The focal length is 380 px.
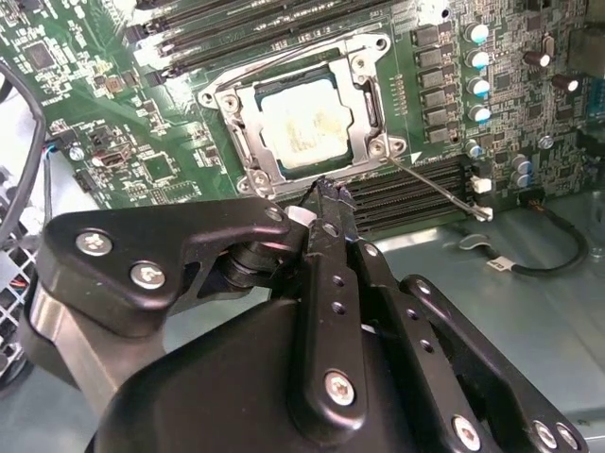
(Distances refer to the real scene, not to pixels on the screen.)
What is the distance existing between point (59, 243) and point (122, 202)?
0.613ft

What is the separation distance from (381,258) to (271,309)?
5.3 centimetres

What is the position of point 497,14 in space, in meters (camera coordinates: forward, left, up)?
(0.177, -0.094, 0.101)

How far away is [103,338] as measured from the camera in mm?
66

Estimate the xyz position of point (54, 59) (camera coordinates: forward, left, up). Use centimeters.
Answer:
(19.1, 12.7, 8.5)

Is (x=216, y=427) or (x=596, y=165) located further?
(x=596, y=165)

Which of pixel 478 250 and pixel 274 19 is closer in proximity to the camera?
pixel 274 19

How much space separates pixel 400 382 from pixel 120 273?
0.192 ft

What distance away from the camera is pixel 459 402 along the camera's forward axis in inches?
2.78

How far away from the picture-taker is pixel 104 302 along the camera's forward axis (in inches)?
2.54

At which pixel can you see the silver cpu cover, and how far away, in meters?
(369, 94), 0.194 meters

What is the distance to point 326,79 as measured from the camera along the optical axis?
187 mm

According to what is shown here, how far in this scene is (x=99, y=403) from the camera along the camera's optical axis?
0.206ft

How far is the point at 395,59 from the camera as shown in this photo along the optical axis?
18.9 centimetres

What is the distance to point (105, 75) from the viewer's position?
0.639 feet

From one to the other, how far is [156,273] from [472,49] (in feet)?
0.614

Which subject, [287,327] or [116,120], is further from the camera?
[116,120]

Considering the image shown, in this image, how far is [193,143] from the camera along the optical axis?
0.215 metres
